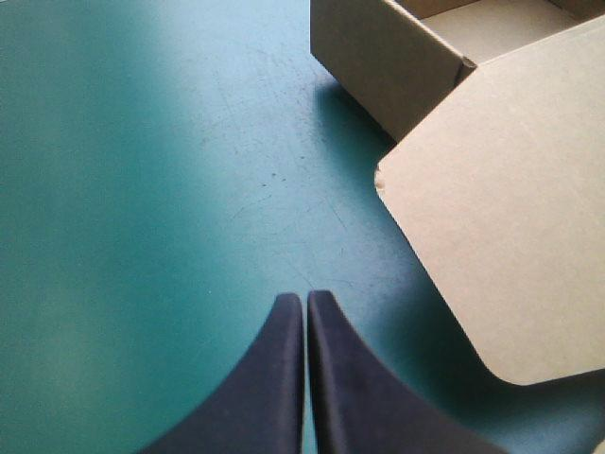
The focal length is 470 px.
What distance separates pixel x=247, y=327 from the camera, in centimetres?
30.6 centimetres from the camera.
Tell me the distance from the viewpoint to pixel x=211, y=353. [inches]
11.7 inches or so.
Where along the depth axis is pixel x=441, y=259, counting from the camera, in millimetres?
It's roughly 213 millimetres from the lens.
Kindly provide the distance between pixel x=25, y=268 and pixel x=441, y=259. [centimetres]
They're about 29.9 centimetres apart.
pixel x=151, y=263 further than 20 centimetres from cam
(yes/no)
Yes
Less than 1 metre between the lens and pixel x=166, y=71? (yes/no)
Yes
